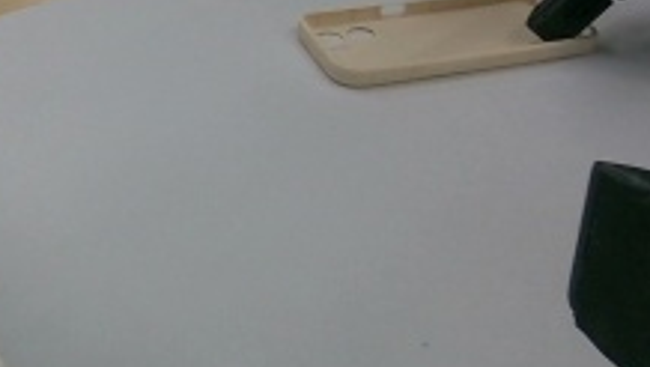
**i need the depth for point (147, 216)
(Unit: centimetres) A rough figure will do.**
About 27 cm.

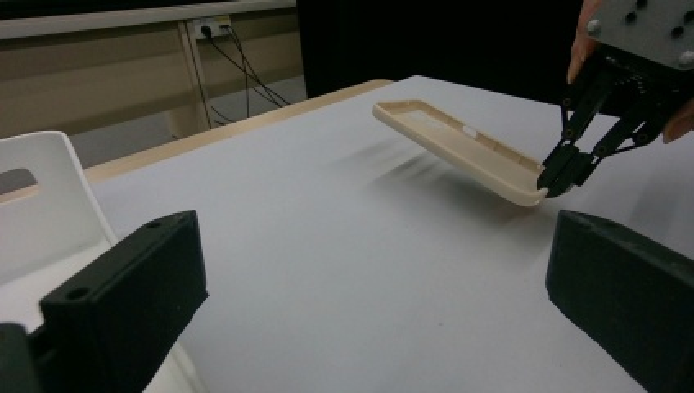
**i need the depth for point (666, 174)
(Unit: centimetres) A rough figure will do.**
About 36 cm.

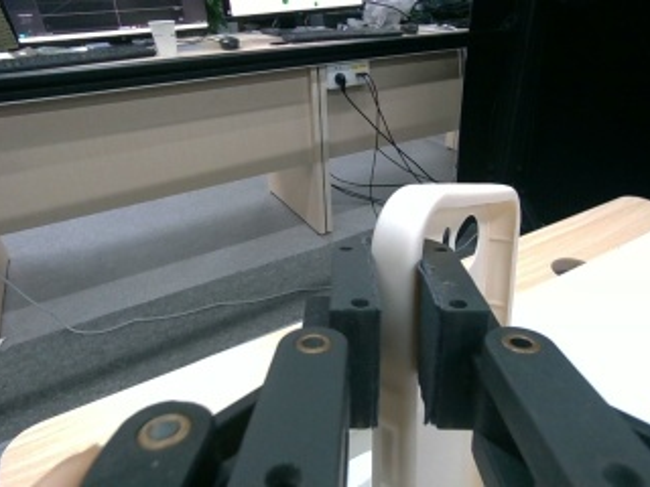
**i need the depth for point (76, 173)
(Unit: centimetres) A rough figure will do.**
About 132 cm.

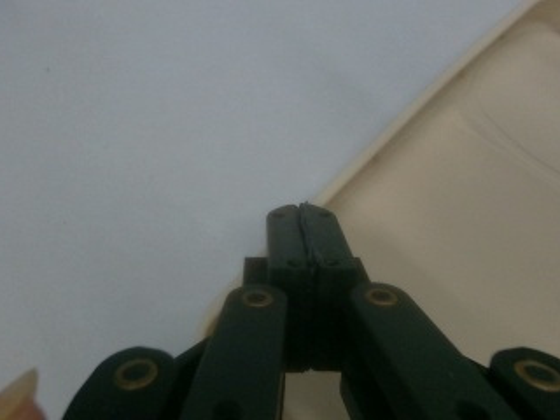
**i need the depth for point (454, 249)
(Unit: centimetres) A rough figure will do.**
About 9 cm.

